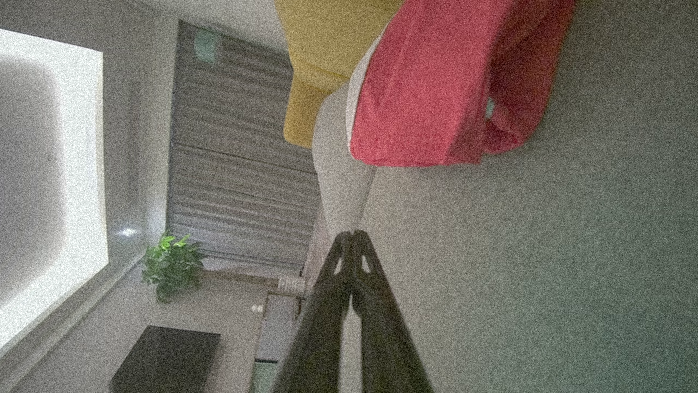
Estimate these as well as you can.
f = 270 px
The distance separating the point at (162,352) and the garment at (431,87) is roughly 3.2 meters.
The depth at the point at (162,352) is 2.4 meters.
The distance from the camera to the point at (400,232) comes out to 0.3 meters.
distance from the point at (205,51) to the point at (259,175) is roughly 1.5 meters
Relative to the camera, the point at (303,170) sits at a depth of 3.8 meters.
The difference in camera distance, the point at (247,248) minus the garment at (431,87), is 3.9 meters.
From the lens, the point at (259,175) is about 3.7 meters away.
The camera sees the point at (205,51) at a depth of 2.8 meters.
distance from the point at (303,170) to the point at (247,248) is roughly 1.4 meters
